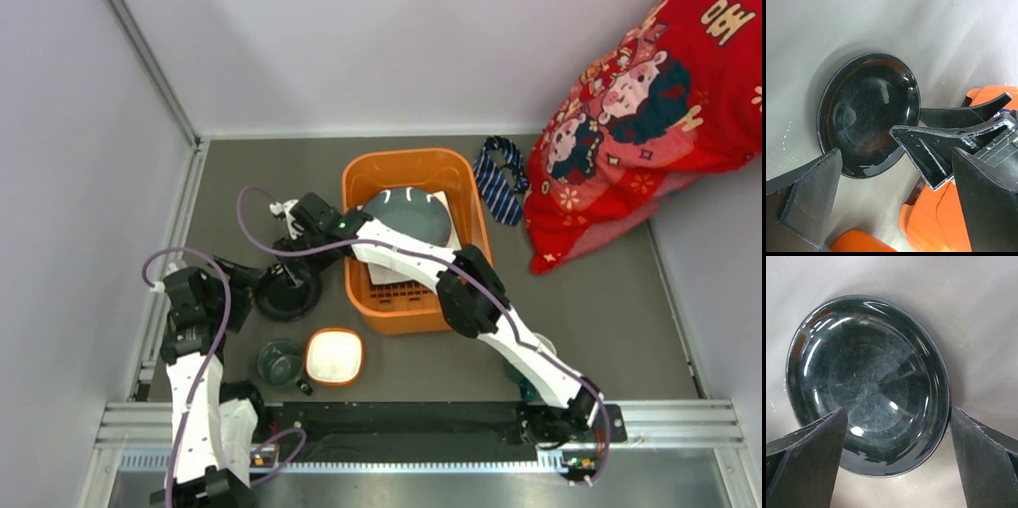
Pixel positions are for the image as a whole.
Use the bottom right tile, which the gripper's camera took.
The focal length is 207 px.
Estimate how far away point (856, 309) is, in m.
0.152
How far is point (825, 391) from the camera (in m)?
0.185
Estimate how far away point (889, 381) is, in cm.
16.5
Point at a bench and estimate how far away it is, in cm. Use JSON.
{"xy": [1008, 319], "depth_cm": 13.0}
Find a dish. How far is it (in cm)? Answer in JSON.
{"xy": [866, 377], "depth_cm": 17.1}
